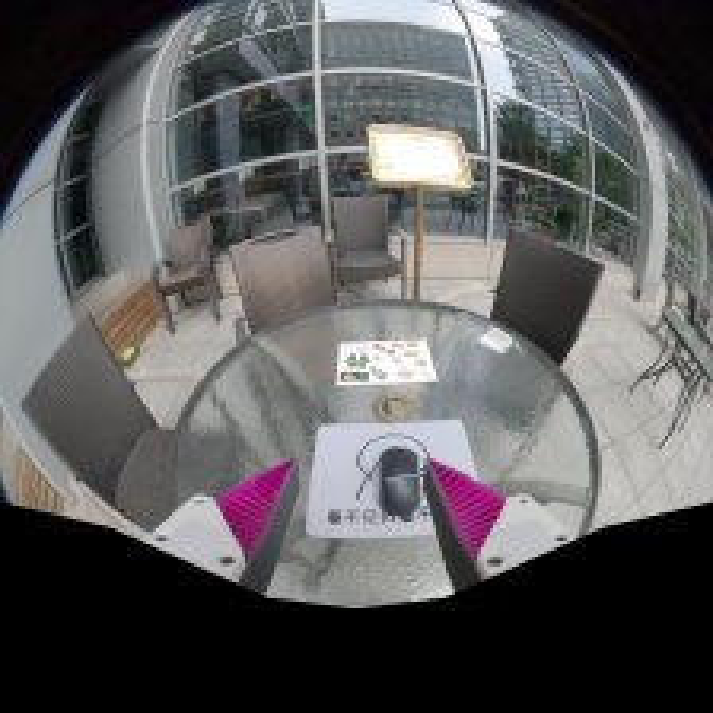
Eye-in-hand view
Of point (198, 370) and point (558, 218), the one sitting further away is point (558, 218).
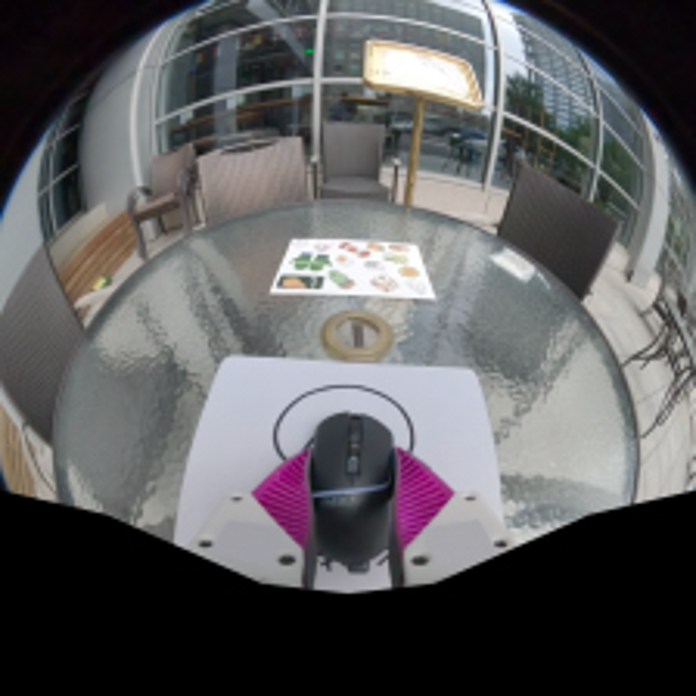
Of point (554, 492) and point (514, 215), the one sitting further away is point (514, 215).
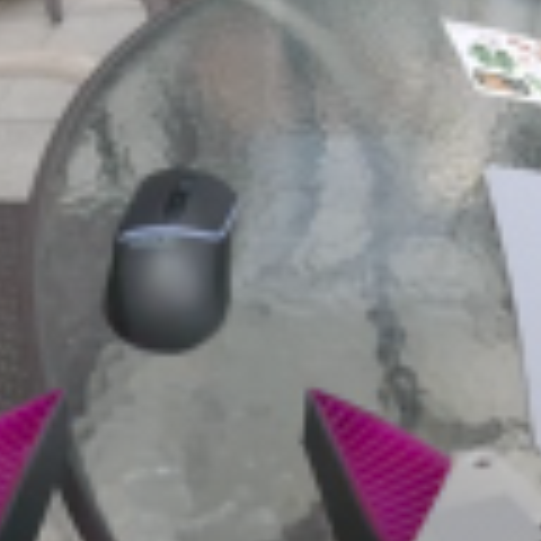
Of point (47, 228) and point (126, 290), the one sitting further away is point (47, 228).
